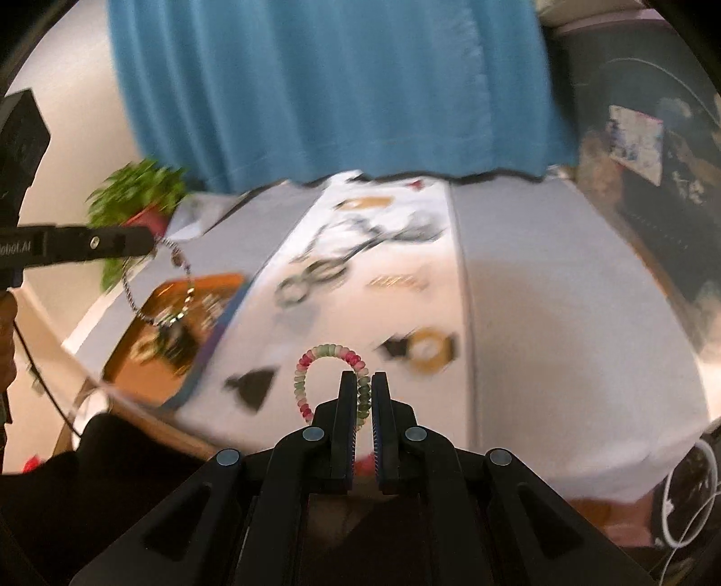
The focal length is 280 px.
Q: At what distance from the camera does the green plant at (140, 189) appear? Give it in cm. Roughly is fine.
A: 57 cm
Q: At what distance from the camera does the orange tray at (135, 374) appear? Give it in cm. Roughly is fine.
A: 32 cm
Q: At what distance from the camera does the spot at (487, 390) appear? Give it in cm. Roughly is fine.
A: 23 cm
Q: At what distance from the camera does the spot at (358, 264) appear? Give it in cm. Roughly is fine.
A: 41 cm
